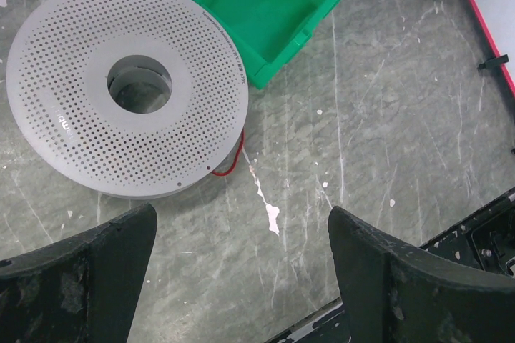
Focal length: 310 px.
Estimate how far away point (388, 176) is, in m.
0.427
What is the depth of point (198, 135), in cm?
28.2
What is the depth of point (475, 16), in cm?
52.9
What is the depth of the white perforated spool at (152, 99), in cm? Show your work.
Real size ≈ 19.5 cm
Edges: (9, 99), (247, 99)
Size in the image = 247 - 9 = 238 px
Depth = focal length · real size / size in the image = 310 · 19.5 / 238 = 25.4 cm
